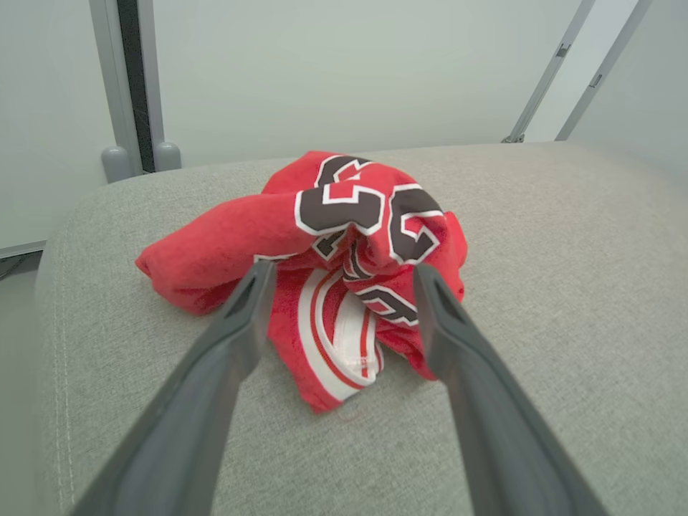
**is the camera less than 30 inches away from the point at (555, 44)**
No.

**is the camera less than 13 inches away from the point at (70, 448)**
Yes.

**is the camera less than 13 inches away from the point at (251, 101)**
No.

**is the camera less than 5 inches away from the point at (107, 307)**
No.

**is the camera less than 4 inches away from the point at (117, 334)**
No.

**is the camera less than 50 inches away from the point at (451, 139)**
Yes.

